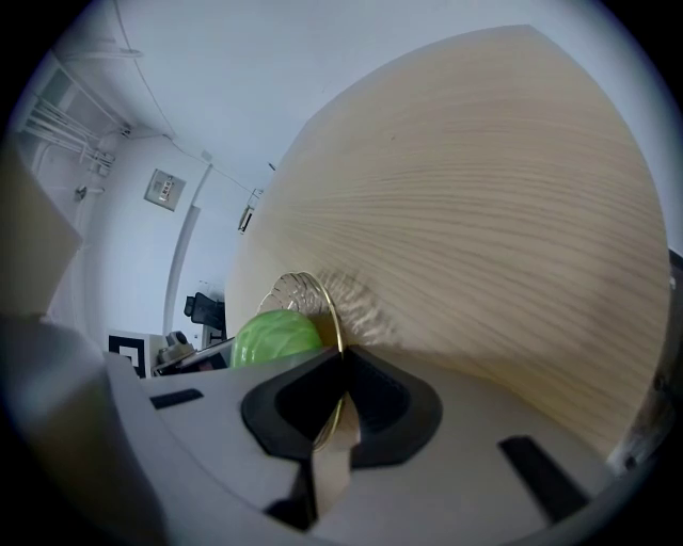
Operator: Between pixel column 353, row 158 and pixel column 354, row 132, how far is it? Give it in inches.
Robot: Somewhere around 3.3 in.
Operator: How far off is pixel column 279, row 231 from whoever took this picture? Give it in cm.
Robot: Estimated at 31.1 cm.
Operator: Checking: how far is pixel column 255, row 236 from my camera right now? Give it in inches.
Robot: Roughly 18.9 in.
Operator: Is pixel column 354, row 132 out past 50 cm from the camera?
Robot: No
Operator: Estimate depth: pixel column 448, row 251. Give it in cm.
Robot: The camera is 8.6 cm from pixel column 448, row 251.
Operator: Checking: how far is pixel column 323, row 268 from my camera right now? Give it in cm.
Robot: I'd estimate 16.6 cm.
